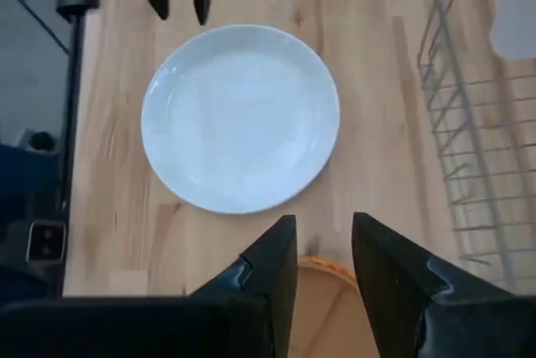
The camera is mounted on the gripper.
How far above or below the gripper's pointing line does the brown divided plate at 331,332 sit in the in-hand camera, in m? Return JSON. Positive means down.
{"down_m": 0.209}
What's the approach distance from the fingertips to the brown divided plate at 331,332, in m? Return JSON.
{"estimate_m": 0.157}
The brown divided plate at 331,332, left or right of the fingertips, and how much, in m? Return JSON. Use signs: + is right.
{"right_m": 0.029}
